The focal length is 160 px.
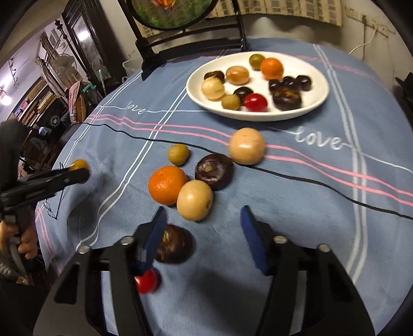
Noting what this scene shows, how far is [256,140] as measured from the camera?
0.163m

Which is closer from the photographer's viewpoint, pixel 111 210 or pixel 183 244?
pixel 183 244

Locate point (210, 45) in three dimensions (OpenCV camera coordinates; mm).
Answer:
(16, -366, 368)

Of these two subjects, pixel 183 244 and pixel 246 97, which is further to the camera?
pixel 246 97

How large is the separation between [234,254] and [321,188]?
4.27 inches

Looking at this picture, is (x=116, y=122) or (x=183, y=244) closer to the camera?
(x=183, y=244)

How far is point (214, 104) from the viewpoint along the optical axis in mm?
239

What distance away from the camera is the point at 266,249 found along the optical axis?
6.8 cm

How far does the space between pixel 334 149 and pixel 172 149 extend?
207 millimetres

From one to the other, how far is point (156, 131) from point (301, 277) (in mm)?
285

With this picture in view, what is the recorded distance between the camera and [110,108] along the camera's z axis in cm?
38.3

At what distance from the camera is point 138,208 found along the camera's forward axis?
7.46 inches

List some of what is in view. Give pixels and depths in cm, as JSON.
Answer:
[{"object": "orange", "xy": [168, 185], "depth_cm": 15.5}]

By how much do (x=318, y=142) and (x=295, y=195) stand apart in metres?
0.080

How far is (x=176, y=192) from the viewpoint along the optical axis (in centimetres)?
15.3

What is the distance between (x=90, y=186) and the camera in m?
0.235

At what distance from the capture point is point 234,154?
0.173 m

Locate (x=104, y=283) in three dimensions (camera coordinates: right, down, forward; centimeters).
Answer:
(-12.7, 14.4, 13.0)
